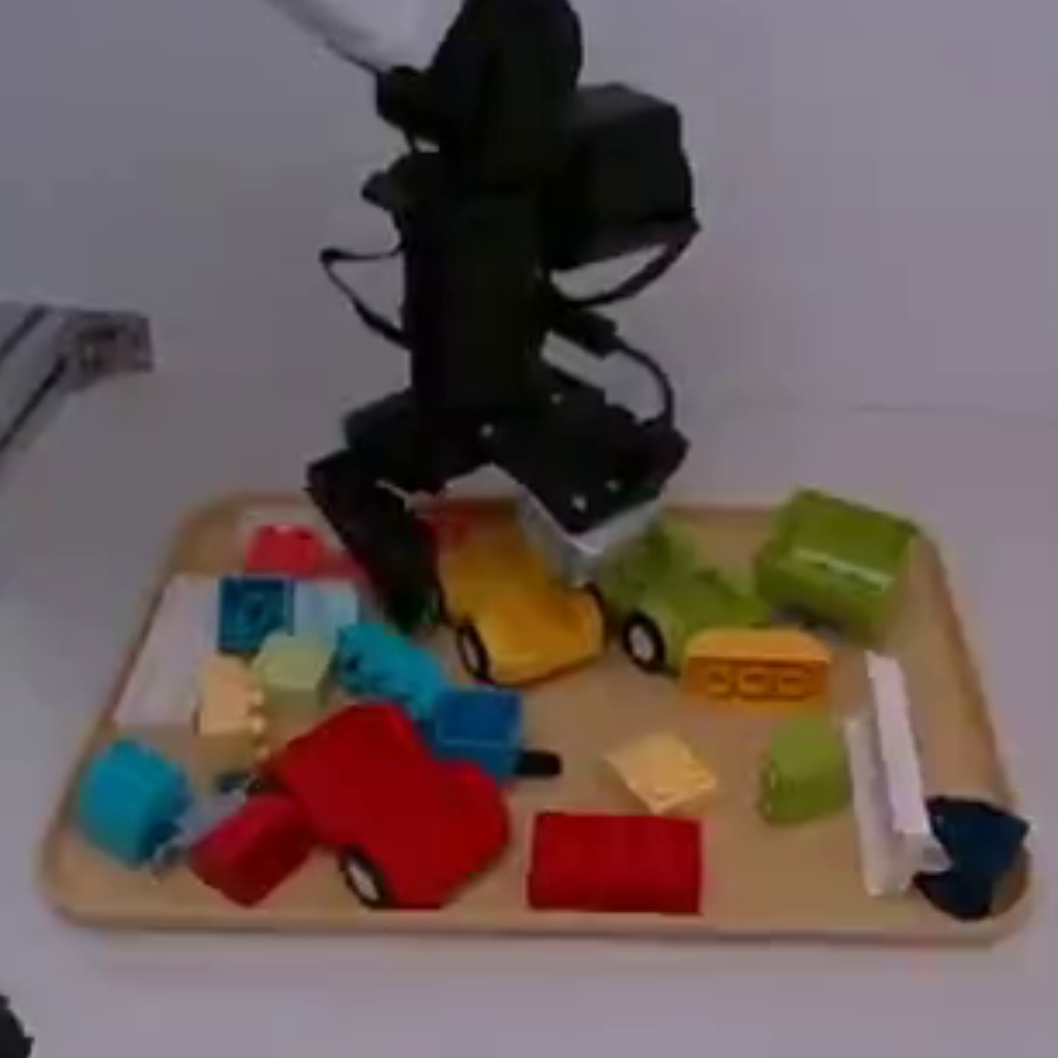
The orange-yellow brick located at (x=758, y=669) would fall on which page of a book spread, right or left, if the image is printed as-is? -> Right.
If you cropped rows off the bottom of the photo one at a time, which of the orange-yellow brick located at (x=758, y=669) or the red brick located at (x=613, y=862) would disappear first? -> The red brick.
